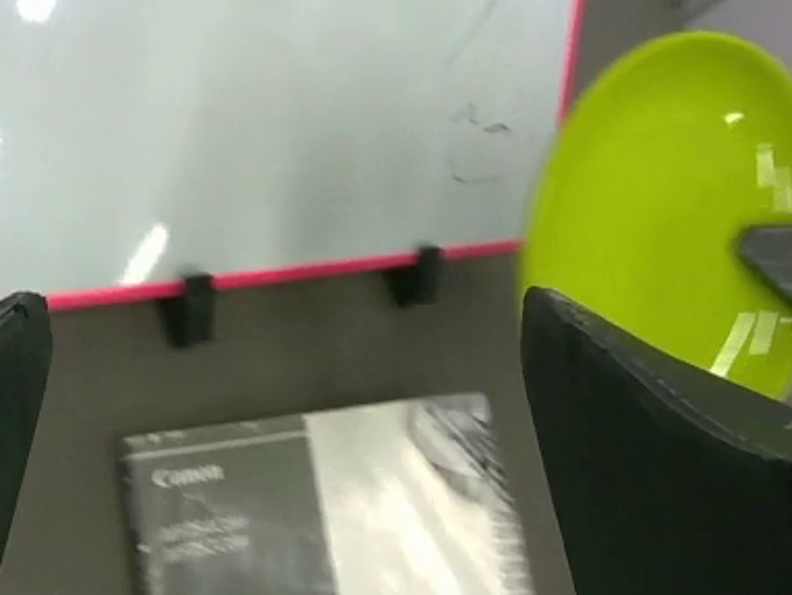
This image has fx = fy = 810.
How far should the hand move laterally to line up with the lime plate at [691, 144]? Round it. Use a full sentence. Centering the tool tip on the lime plate calls for a sideways translation of 15 centimetres right.
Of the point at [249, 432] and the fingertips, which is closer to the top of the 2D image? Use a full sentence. The fingertips are closer to the top edge than the point at [249, 432].
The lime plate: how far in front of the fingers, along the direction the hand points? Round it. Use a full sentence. Along the tool axis, the lime plate sits beyond the tool tip by 13 centimetres.
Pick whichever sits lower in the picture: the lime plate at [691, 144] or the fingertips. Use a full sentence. The fingertips are lower in the picture.
